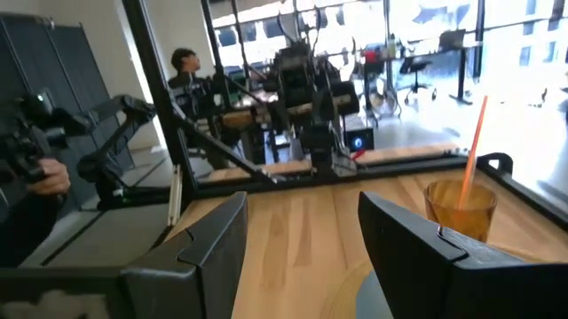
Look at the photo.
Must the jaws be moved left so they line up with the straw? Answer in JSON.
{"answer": false}
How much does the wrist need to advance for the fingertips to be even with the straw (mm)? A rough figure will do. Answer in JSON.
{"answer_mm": 291}
